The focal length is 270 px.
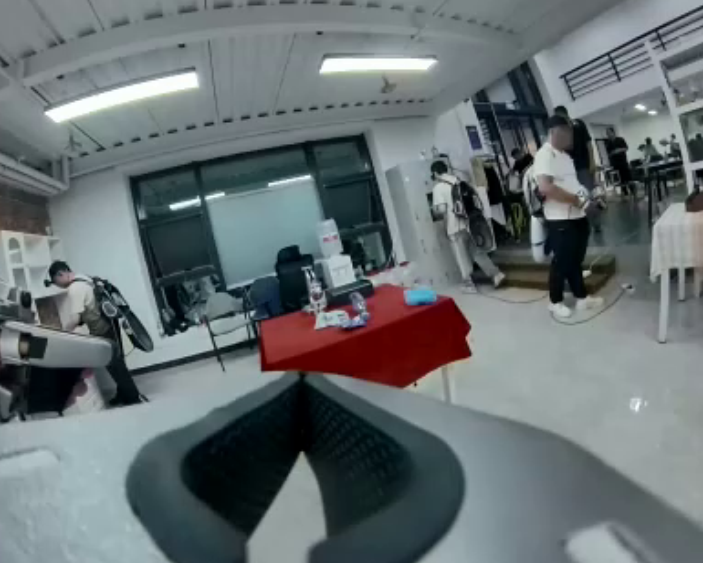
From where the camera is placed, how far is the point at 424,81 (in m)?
3.37

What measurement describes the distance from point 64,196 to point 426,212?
5.02m

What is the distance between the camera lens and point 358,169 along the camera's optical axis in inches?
167.25

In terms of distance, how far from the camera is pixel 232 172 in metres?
3.50

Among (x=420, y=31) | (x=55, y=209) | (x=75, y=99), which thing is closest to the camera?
(x=75, y=99)

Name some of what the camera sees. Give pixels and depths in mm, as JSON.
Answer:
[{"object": "table", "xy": [367, 340], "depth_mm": 1089}]

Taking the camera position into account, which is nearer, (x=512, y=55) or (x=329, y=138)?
(x=512, y=55)

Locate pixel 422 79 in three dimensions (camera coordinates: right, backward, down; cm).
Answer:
(111.3, -329.7, -277.1)

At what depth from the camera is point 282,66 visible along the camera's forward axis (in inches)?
87.63

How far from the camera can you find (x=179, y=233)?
3.29m

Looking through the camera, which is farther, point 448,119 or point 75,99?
point 448,119

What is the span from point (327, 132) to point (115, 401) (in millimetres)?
4414

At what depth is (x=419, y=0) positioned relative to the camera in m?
1.71

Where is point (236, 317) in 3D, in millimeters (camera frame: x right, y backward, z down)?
(-1433, -3306, 480)

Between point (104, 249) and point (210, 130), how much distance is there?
83.70 inches

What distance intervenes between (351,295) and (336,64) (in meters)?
1.95

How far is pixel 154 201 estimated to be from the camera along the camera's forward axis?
3.10 m

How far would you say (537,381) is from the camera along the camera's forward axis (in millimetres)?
1687
